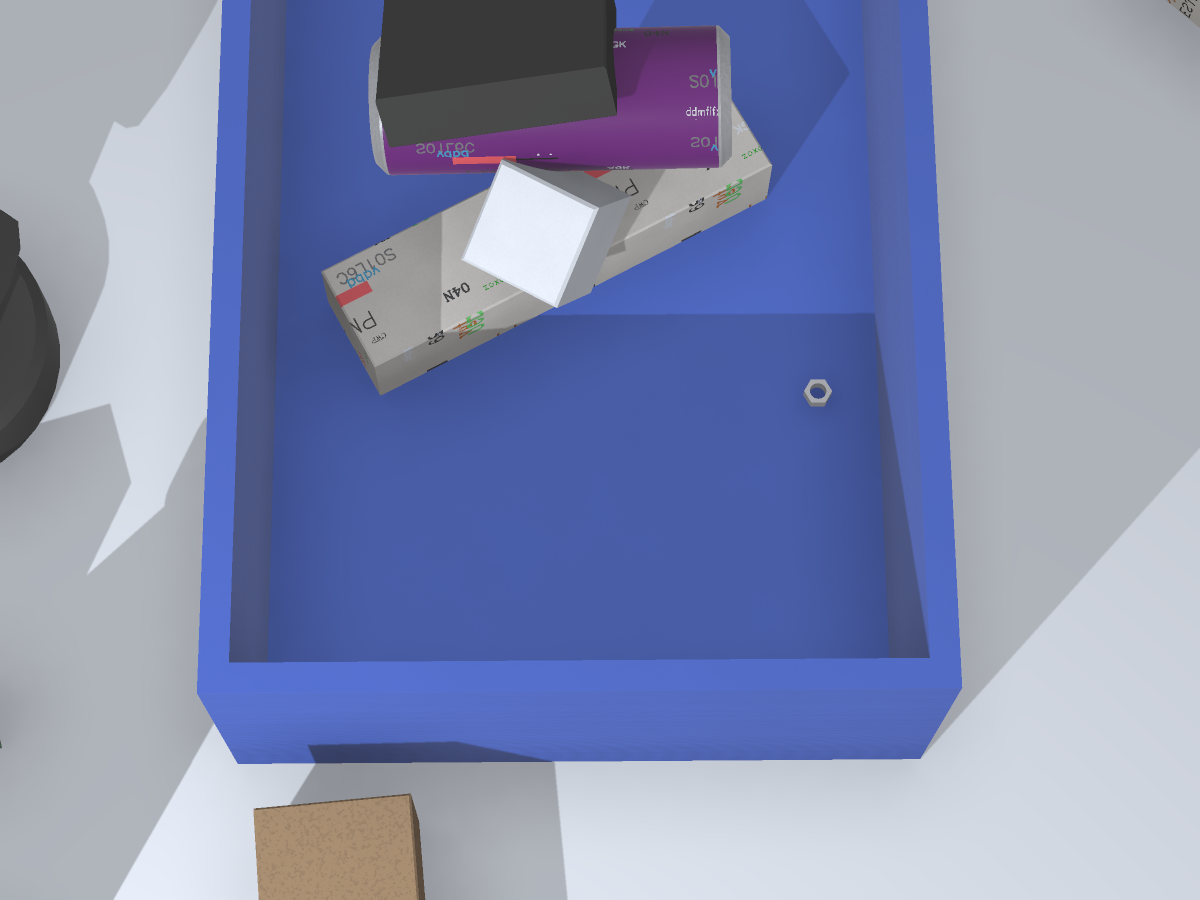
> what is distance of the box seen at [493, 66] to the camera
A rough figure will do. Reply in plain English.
Its depth is about 1.00 meters.
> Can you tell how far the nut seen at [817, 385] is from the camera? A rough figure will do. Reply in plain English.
About 1.09 meters from the camera.
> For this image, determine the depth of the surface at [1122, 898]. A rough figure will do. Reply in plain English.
Depth: 1.04 meters.
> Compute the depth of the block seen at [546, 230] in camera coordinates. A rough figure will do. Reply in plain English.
Close to 1.03 meters.
